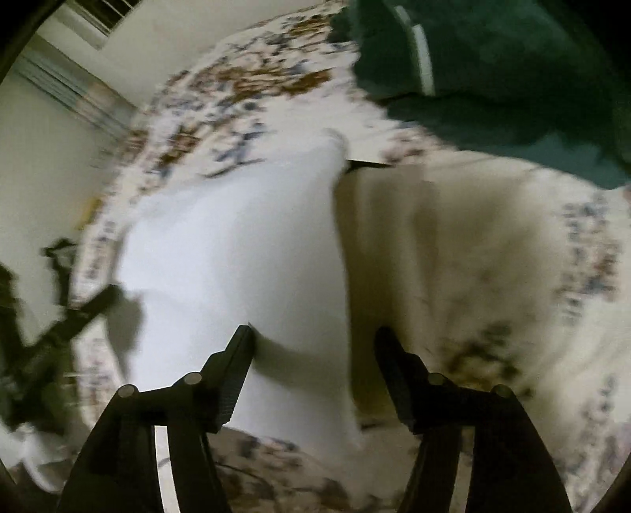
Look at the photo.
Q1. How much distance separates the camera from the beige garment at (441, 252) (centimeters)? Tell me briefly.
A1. Maybe 15.7 cm.

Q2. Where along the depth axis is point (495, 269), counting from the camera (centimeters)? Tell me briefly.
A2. 14.8 cm from the camera.

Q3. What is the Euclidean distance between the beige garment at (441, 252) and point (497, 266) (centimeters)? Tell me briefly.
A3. Roughly 5.2 cm.

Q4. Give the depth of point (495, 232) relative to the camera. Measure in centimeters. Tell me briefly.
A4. Around 15.2 cm.

